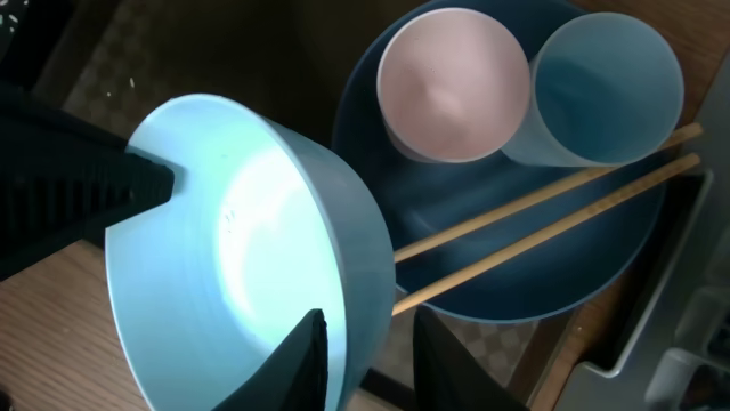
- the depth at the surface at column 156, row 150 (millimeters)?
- 140 millimeters from the camera.
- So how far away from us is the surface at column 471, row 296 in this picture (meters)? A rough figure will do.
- Somewhere near 0.23 meters.
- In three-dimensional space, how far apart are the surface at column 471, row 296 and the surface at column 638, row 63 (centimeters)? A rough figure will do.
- Around 16 centimeters.
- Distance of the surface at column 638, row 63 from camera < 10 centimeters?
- no
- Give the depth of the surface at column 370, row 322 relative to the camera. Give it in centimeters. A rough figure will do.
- I'd estimate 10 centimeters.
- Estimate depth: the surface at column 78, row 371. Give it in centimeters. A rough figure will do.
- About 27 centimeters.
